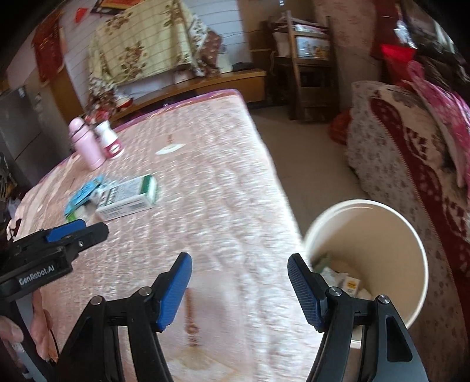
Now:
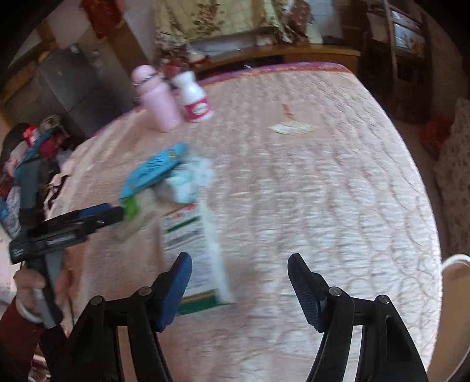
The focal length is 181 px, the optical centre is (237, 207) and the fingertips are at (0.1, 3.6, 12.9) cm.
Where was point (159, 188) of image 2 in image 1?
[87, 202]
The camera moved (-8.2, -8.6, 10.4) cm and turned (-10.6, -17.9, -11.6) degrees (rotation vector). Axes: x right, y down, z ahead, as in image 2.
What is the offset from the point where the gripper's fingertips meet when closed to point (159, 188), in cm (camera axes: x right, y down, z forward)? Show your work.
Match in image 1: (87, 202)
Lens distortion: too large to triangulate
Depth ≈ 20.7 cm
Right of the camera ≈ -9.7 cm
Down from the camera ≈ -2.3 cm
From the fingertips = (right, down, depth) − fingertips = (-9.7, -2.3, 20.7) − (0.1, 3.6, 12.9) = (-9.8, -5.9, 7.8) cm
Between the fingers? no
